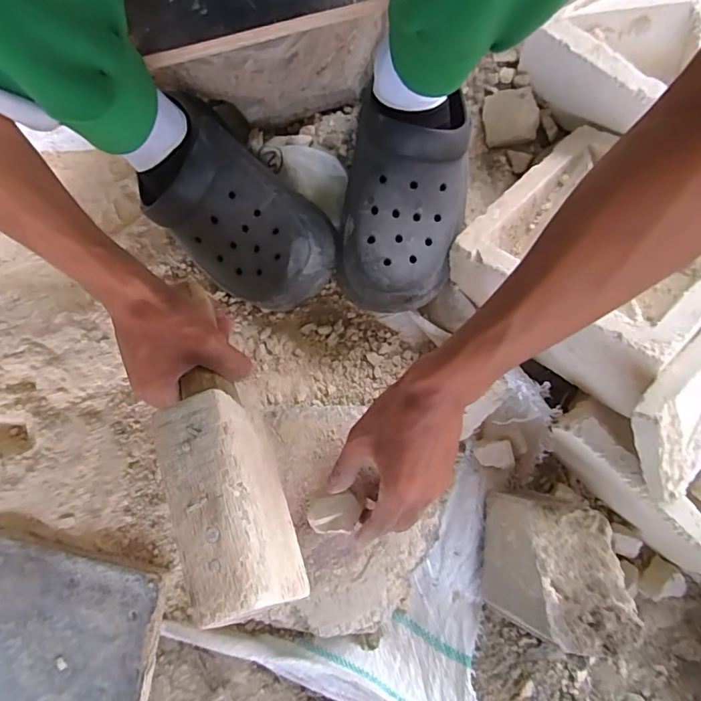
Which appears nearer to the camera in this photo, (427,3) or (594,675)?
(427,3)

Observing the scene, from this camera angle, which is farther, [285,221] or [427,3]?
[285,221]

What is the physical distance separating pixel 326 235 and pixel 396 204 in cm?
7.0

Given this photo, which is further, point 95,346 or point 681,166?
point 95,346

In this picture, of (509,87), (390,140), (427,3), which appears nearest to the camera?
(427,3)

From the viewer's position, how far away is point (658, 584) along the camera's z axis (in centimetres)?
46.0

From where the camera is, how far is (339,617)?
417mm

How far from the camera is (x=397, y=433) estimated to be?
35.3 cm

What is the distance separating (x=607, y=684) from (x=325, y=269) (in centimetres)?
47.9

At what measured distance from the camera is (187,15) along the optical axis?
1.372ft

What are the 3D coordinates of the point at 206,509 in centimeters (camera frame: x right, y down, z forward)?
(-8.7, 9.6, 29.9)

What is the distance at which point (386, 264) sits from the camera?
17.20 inches

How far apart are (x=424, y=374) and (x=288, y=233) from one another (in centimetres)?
18.8

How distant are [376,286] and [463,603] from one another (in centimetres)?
30.7

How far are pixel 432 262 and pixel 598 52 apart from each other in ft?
0.772

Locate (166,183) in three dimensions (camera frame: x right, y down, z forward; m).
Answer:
(-0.165, -0.150, 0.443)

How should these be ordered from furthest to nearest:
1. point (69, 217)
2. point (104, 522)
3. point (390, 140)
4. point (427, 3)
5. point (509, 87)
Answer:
point (509, 87) → point (104, 522) → point (390, 140) → point (69, 217) → point (427, 3)

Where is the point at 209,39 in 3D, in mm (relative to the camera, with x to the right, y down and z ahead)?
(-119, -261, 415)

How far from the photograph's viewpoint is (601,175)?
0.831 ft

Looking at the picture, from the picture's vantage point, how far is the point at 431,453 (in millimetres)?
353

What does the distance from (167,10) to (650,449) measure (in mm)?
531

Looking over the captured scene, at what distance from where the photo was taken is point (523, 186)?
46.6 cm

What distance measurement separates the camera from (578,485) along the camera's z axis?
50.0cm
